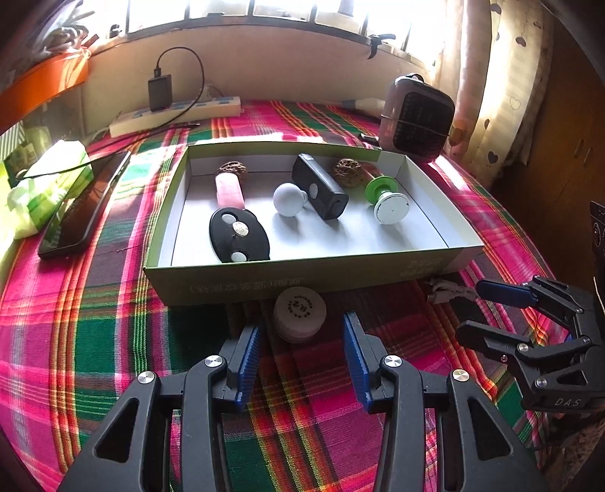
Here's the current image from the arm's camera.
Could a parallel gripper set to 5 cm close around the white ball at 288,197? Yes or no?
Yes
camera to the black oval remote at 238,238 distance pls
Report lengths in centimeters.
Estimated at 13.5 cm.
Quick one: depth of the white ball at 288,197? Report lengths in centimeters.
Maybe 16.8 cm.
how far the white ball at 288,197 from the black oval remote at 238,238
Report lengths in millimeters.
I'd say 55 mm.
